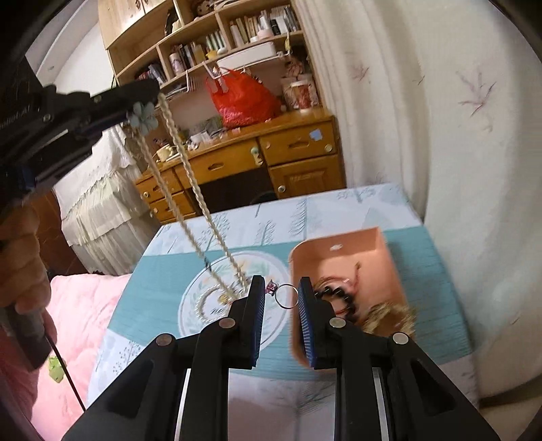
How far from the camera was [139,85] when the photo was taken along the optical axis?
0.259 feet

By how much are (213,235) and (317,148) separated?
89.5 cm

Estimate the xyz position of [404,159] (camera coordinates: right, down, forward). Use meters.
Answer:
(0.319, -0.177, 0.429)

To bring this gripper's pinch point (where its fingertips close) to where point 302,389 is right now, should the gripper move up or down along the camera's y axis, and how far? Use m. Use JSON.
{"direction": "down", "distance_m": 0.170}

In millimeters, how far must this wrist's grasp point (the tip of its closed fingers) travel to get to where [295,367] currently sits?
184

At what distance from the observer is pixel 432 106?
0.22 metres

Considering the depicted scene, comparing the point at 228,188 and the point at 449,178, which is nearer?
the point at 449,178

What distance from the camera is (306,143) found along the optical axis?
44.32 inches

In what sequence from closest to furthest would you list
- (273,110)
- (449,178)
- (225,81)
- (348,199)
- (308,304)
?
(308,304) → (449,178) → (348,199) → (225,81) → (273,110)

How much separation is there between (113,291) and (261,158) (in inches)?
42.62

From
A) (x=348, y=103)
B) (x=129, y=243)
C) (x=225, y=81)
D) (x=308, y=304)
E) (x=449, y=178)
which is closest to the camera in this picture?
(x=308, y=304)

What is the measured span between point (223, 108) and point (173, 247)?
45.73 inches

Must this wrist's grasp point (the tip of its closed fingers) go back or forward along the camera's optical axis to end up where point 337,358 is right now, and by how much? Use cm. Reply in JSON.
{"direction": "back", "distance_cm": 6.7}

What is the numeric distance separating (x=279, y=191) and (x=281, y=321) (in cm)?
113.3

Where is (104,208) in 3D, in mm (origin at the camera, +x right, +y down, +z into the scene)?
(-1550, -188, 1348)

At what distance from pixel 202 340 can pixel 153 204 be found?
1.77 metres

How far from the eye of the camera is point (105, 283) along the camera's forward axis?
0.69 metres

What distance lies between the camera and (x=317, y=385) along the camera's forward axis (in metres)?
0.21

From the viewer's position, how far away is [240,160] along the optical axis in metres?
1.23

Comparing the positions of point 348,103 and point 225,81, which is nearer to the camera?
point 348,103

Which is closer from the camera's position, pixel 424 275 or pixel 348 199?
pixel 424 275

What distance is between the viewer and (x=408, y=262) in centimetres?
30.6

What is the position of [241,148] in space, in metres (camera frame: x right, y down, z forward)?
(-0.224, -0.496, 1.182)

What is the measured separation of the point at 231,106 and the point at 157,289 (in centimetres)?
126.7

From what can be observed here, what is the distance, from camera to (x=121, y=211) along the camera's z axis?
4.603 ft

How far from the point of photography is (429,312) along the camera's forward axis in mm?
229

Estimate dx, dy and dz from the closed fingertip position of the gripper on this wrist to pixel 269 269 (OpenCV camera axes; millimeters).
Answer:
(-17, 38, 248)
